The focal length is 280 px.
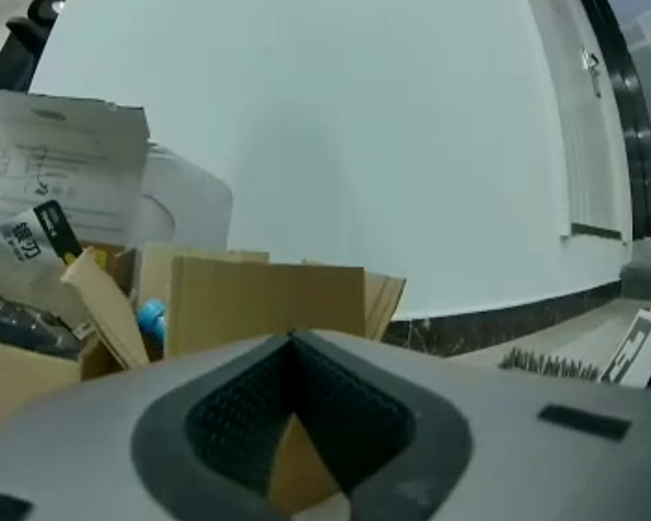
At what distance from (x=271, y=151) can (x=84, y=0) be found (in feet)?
1.573

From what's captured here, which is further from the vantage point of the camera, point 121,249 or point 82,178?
point 121,249

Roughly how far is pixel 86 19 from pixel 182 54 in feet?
0.695

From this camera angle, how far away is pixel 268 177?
44.0cm

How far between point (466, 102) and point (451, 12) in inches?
11.88

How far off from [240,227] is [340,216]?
17.8 centimetres

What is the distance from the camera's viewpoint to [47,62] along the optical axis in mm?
256

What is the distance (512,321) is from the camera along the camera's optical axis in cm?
76.6

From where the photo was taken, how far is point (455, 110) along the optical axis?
0.585 m

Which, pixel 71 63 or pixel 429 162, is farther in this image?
pixel 429 162

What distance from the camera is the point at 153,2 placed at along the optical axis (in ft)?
0.994

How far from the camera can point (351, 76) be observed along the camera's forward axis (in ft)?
1.551

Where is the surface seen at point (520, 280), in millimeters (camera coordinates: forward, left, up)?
(733, -543, -79)

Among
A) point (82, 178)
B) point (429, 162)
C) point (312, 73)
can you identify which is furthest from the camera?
point (429, 162)

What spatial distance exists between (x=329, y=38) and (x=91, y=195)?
1.693 feet

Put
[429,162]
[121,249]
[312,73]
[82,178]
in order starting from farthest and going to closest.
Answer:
[429,162] → [312,73] → [121,249] → [82,178]

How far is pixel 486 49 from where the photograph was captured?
0.628 m

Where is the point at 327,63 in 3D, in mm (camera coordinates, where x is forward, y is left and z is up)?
(451, -12, 374)

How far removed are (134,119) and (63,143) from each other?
0.376 ft

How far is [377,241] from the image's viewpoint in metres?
0.536

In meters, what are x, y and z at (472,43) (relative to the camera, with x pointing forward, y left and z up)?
(0.603, -0.443, 0.584)

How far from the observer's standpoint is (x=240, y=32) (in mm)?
377

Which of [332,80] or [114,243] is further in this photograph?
[332,80]
